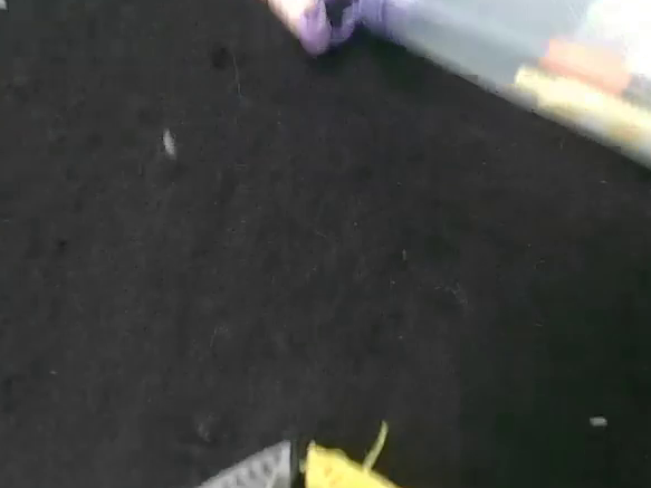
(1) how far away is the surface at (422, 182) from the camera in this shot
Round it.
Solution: Approx. 0.18 meters
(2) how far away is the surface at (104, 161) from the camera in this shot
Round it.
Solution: Approx. 0.19 meters
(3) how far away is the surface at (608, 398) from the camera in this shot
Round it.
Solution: Approx. 0.15 meters
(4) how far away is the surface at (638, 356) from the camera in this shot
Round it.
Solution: Approx. 0.15 meters
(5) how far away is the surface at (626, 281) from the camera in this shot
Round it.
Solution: Approx. 0.16 meters
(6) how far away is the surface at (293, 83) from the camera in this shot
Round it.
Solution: Approx. 0.19 meters
